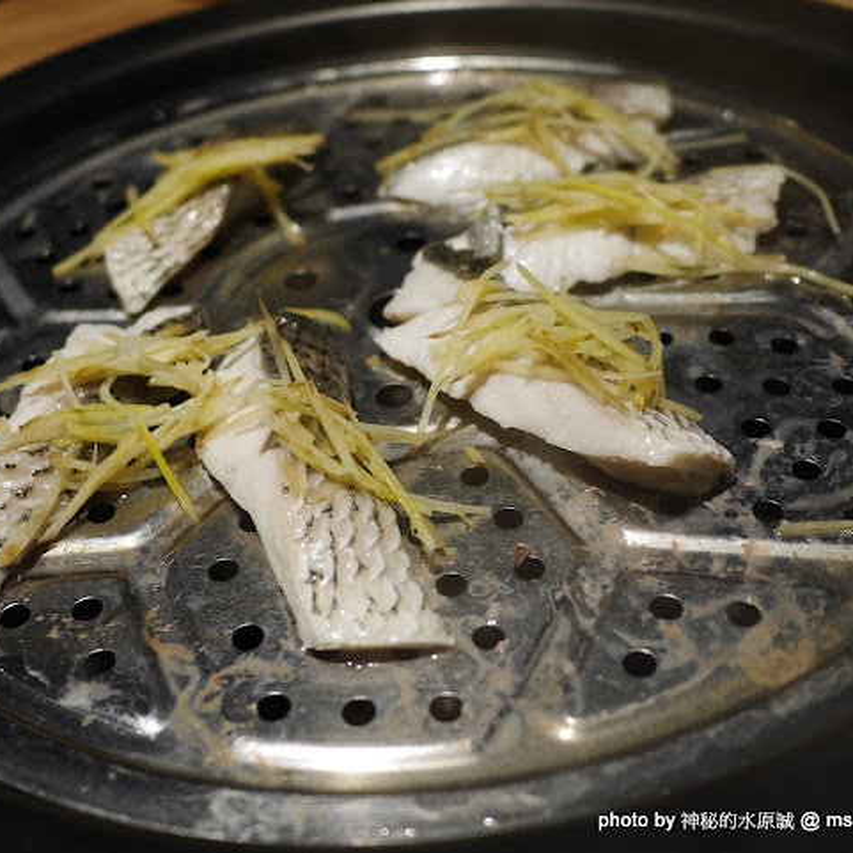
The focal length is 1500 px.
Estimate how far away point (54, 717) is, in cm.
28.6
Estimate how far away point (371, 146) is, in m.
0.418
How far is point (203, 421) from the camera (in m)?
0.321
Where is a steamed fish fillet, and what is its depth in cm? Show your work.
Position in the image: (580, 247)
Opposite edges: (389, 300), (775, 201)
Size in the image = √((775 - 389)² + (300 - 201)²) = 398 px
Physical size ≈ 9.5 cm
Distance from the camera = focal length · physical size / size in the image = 1500 · 9.5 / 398 = 35.8 cm
